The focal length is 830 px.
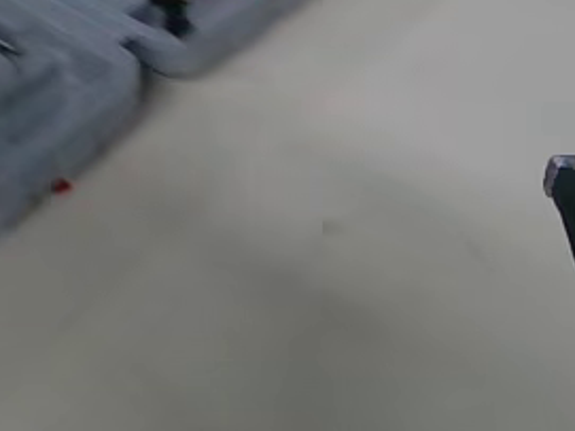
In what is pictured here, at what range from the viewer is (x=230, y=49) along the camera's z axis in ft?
0.931

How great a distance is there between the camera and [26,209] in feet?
0.805

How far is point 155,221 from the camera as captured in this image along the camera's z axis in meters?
0.247

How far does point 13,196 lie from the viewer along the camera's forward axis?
23.7cm

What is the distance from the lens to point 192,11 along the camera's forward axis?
29.1 centimetres

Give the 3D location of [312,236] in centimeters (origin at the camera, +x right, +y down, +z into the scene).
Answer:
(0.6, 0.5, 24.4)

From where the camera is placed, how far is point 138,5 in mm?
276

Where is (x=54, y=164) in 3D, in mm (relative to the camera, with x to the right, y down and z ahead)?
(-70, -15, 243)

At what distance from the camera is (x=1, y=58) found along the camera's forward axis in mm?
264

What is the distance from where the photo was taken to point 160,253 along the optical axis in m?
0.239

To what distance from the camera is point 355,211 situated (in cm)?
25.0
